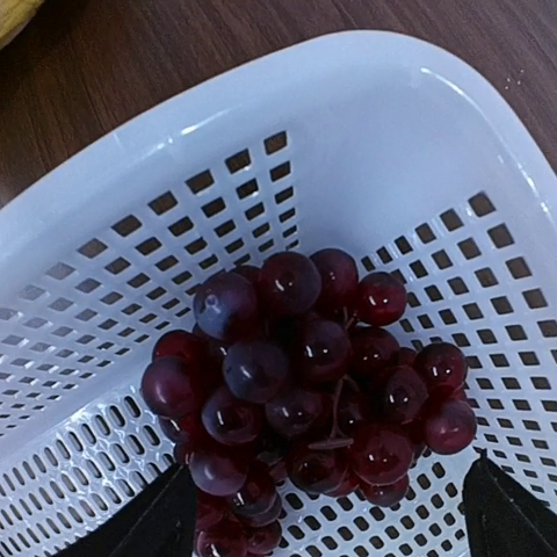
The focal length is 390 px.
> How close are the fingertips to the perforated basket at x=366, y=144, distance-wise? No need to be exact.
4 inches
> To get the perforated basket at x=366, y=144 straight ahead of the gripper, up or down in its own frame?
up
